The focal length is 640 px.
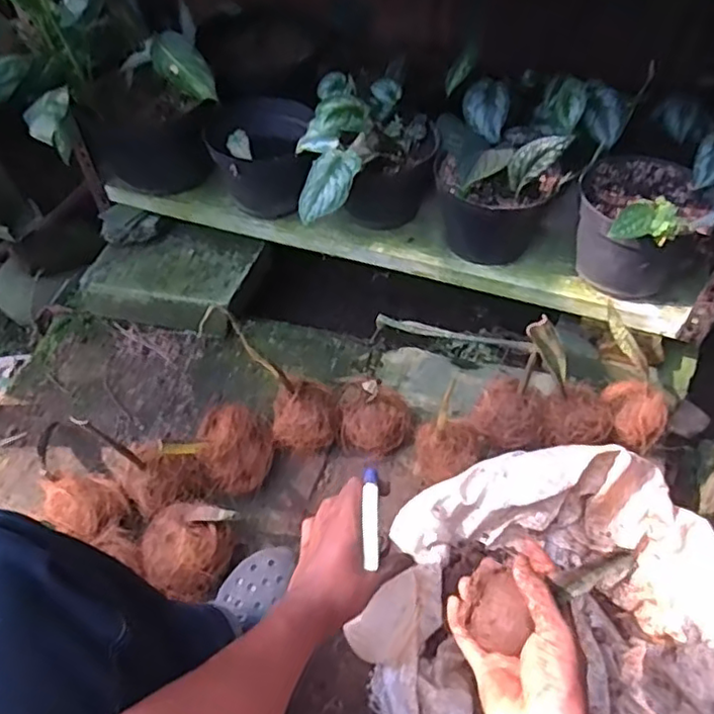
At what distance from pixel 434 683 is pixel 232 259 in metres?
0.73

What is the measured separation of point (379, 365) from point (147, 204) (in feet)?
1.59

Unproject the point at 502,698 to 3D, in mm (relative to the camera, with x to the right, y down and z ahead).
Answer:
(107, 251, 471)

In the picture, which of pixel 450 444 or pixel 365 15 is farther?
pixel 365 15

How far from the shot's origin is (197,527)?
801 mm

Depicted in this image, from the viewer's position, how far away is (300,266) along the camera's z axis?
3.909 feet

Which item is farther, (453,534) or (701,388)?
(701,388)

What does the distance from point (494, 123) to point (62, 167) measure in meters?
0.80

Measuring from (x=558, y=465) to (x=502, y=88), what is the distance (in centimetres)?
54.0

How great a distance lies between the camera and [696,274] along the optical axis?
88.5 centimetres

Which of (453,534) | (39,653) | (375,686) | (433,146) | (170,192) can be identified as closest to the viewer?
(39,653)

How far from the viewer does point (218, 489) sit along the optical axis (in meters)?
0.86

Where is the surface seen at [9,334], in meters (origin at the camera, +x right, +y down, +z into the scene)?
(-0.650, -0.043, 1.200)

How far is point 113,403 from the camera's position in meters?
1.01

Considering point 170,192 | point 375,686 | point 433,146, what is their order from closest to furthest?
point 375,686
point 433,146
point 170,192

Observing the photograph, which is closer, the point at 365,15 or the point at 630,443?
the point at 630,443

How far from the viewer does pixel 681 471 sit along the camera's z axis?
3.730 feet

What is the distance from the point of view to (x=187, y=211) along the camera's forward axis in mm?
1093

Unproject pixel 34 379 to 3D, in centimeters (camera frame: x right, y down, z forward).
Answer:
(-52.5, 3.7, 104.4)

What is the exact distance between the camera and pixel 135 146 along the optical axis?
1.04 m

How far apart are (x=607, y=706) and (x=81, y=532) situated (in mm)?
665

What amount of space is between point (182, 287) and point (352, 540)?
2.018 ft

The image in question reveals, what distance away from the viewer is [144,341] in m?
1.08
